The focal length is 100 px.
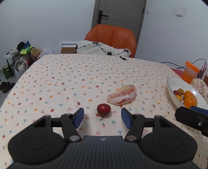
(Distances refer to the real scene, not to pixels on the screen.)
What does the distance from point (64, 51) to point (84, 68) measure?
131.1 cm

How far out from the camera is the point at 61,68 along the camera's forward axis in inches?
11.66

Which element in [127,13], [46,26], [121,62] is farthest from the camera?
[127,13]

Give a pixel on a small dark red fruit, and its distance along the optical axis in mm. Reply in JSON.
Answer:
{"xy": [103, 109], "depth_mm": 162}

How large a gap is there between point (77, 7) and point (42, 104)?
1581 mm

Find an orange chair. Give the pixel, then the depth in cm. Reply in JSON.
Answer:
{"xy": [112, 37], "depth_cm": 82.8}

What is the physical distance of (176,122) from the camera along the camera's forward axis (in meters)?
0.17

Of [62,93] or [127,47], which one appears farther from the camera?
[127,47]

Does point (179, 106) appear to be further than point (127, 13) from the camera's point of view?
No

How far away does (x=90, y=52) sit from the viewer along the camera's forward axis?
0.74 m

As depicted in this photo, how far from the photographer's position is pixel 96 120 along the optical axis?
0.17m

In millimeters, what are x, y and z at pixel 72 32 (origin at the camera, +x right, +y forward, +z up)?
(-493, 1324, 870)

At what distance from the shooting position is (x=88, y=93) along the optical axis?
21.8 cm

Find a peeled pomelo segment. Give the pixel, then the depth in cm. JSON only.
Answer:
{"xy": [122, 96], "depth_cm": 20.1}

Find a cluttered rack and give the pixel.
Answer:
(19, 57)

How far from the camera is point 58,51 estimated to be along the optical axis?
144.7 centimetres

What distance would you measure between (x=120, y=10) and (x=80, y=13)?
0.65m

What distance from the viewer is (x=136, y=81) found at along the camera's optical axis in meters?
0.29

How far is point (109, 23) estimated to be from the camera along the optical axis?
1333 millimetres

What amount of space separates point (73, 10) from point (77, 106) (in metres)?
1.58

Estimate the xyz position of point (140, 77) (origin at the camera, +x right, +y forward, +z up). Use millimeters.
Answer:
(131, 319, 34)
